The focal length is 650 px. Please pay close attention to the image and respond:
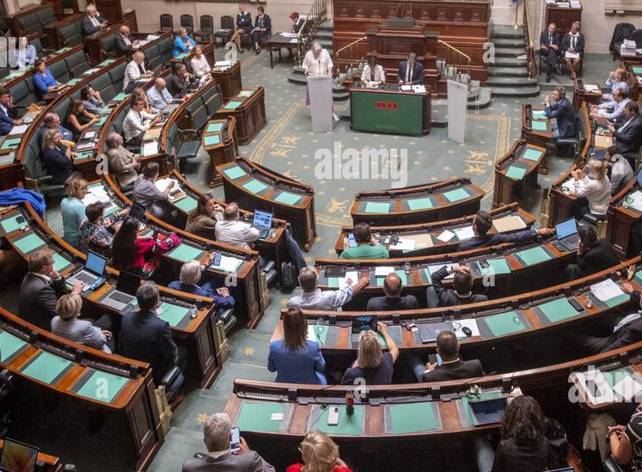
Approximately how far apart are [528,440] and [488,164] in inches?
304

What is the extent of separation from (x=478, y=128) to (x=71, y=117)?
7.53 metres

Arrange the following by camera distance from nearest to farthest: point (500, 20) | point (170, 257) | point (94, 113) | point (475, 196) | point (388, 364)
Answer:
point (388, 364)
point (170, 257)
point (475, 196)
point (94, 113)
point (500, 20)

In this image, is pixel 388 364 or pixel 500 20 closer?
pixel 388 364

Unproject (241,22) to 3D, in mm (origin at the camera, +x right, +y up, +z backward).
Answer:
(-2188, 5966, -18144)

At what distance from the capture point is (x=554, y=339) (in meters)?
5.96

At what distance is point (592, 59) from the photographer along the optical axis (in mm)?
16256

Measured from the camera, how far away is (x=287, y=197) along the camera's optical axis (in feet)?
30.4

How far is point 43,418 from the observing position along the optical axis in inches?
246

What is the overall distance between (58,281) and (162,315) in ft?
3.99

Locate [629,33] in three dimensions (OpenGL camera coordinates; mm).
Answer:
(7622, 4986, -15460)

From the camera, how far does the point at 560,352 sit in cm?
612

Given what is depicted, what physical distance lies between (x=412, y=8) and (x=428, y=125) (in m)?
4.17

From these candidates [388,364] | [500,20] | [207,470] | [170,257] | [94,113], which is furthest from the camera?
[500,20]

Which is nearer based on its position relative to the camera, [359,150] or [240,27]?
[359,150]

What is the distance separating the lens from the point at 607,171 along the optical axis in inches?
344

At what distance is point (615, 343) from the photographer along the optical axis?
5531 millimetres

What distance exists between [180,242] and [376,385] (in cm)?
336

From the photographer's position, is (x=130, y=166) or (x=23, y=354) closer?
(x=23, y=354)

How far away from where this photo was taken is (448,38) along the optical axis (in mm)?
15020

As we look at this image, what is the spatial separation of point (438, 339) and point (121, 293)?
11.2 feet

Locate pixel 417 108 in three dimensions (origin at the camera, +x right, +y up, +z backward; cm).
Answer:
(186, 245, -1236)

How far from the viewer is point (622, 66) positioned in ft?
39.3
